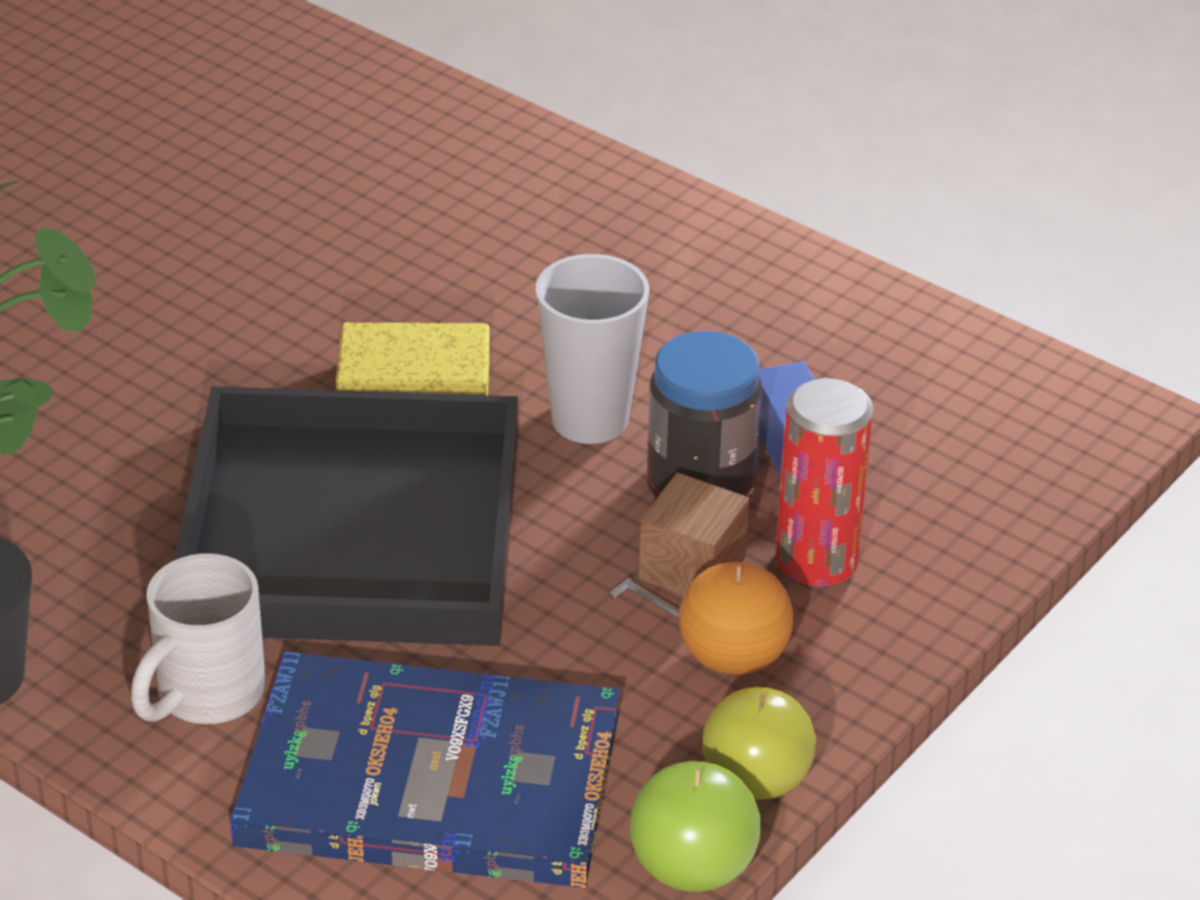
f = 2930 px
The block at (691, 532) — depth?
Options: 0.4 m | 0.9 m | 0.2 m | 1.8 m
1.8 m
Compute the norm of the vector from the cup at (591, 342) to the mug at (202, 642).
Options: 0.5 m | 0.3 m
0.3 m
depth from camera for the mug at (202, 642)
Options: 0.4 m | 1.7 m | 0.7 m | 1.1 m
1.7 m
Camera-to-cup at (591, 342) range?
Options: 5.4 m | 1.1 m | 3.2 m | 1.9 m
1.9 m
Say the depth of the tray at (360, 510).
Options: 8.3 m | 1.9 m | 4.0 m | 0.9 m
1.9 m
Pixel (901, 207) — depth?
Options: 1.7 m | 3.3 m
3.3 m
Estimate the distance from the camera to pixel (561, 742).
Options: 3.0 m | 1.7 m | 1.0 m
1.7 m
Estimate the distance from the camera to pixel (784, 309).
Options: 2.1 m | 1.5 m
2.1 m
